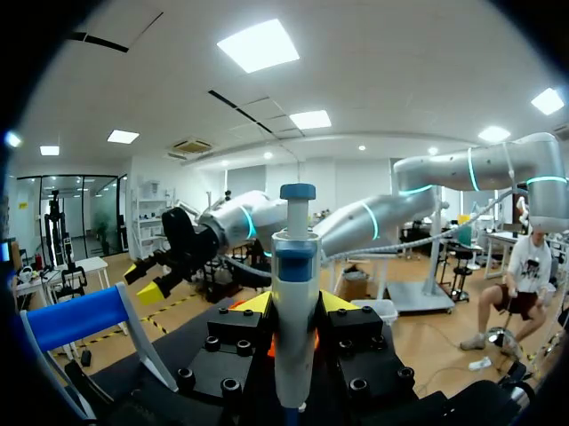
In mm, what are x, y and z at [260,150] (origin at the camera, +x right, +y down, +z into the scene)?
(-784, -1687, 4165)

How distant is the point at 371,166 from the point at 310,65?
3.81m

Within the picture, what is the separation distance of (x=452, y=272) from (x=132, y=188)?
6.94 metres

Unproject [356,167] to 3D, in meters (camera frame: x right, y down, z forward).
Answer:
(1.735, -1.502, 4.811)

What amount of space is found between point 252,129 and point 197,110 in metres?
1.20

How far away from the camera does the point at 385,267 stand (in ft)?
5.33

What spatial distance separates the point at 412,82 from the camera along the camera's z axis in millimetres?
1388

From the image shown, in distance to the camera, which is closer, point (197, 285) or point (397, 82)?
point (397, 82)

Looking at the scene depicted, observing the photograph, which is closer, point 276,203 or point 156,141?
point 276,203

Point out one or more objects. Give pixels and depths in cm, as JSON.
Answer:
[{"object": "upright pipette", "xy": [293, 256], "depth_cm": 8.5}]

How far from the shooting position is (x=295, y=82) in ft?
5.77

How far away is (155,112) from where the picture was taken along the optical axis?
1.81 metres

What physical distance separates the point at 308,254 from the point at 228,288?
2.67 m

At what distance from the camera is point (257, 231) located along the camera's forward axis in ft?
1.28

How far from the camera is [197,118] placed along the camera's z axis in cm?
237.6

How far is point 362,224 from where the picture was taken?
396mm

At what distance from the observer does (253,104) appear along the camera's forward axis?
223.4 centimetres

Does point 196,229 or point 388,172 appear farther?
point 388,172
